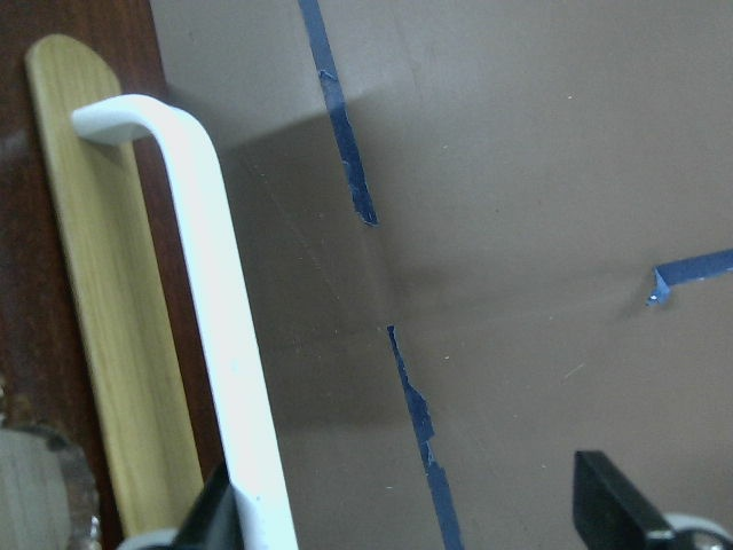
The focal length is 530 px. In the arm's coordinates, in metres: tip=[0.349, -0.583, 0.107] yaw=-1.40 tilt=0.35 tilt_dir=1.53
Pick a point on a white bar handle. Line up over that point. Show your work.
White bar handle: at (112, 120)
Where the gripper would land: (467, 388)
Gap right in the picture ≈ -0.075 m
Gap up in the picture ≈ 0.103 m
Picture right, in the arm's axes = (cos(yaw), sin(yaw)) = (cos(-1.40), sin(-1.40)) = (0.170, -0.985)
Picture up, in the arm's axes = (-sin(yaw), cos(yaw)) = (0.985, 0.170)
Move = gap right × picture right + gap up × picture up = -0.075 × (0.170, -0.985) + 0.103 × (0.985, 0.170) = (0.089, 0.091) m
New position = tip + move = (0.349, -0.583) + (0.089, 0.091) = (0.438, -0.492) m
Distance to move = √(0.089² + 0.091²) = 0.127 m
Already lined up (within 0.02 m)? 0.127 ≥ 0.02, so no
